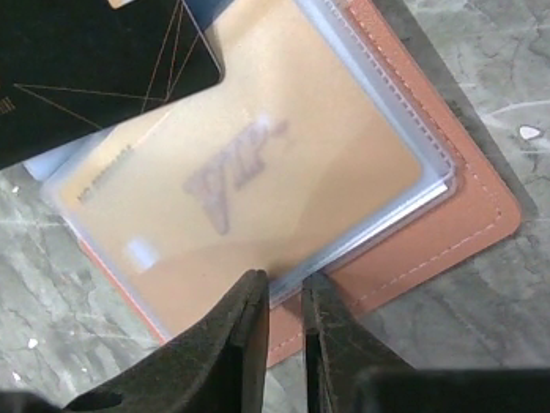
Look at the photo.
the point at (x=237, y=59) camera distance: 14cm
depth reading for the point at (x=79, y=19): 14cm
dist the point at (x=185, y=166) to the point at (x=170, y=295): 4cm
the point at (x=147, y=308) depth (from camera): 17cm
